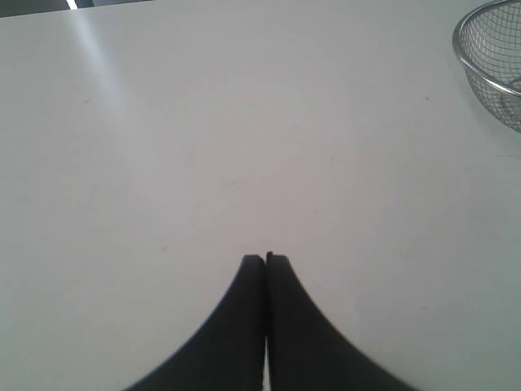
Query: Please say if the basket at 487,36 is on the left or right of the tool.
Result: right
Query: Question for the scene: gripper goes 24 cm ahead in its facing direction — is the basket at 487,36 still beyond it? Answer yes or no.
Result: yes
